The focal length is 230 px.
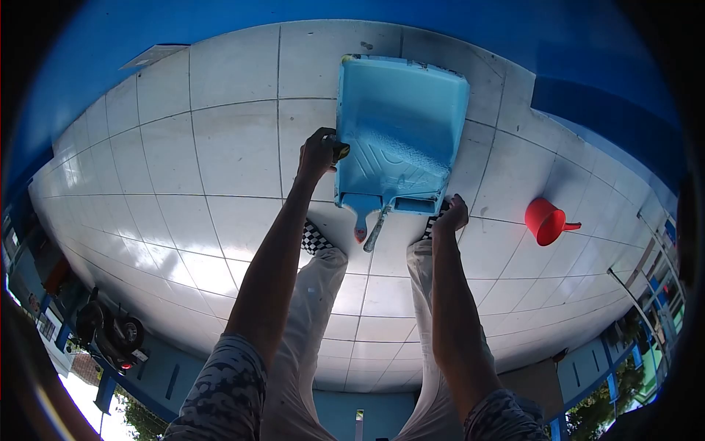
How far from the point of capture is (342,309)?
3.391ft

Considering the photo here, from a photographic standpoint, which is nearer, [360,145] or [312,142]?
[312,142]

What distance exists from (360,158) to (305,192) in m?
0.23

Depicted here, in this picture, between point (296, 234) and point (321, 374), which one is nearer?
point (296, 234)

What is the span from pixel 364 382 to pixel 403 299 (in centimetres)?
153.6

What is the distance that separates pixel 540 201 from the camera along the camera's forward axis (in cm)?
61.9

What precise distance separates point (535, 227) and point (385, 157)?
2.188 feet

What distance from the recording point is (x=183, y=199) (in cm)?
69.2

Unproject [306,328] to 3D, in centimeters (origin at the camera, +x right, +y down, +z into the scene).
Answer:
(-10.1, 22.9, 48.3)

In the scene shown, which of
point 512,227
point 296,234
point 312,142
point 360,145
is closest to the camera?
point 296,234

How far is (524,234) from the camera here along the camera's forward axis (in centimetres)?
69.4

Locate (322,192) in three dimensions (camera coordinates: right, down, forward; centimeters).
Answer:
(-8.3, -11.6, 68.7)

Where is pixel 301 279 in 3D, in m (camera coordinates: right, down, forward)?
(-0.133, 0.135, 0.599)

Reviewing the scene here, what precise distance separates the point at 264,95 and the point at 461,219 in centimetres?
59.0

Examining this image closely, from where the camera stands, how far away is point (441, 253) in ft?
1.47

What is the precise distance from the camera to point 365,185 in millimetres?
593

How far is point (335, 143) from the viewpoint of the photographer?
469mm

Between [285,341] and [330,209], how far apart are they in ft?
1.41

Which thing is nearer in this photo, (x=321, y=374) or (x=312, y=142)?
(x=312, y=142)

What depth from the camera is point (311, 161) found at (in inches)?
16.17

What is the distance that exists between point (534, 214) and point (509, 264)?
263 millimetres

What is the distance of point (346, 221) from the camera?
2.483ft

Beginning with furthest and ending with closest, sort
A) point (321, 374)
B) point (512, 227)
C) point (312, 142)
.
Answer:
point (321, 374) → point (512, 227) → point (312, 142)
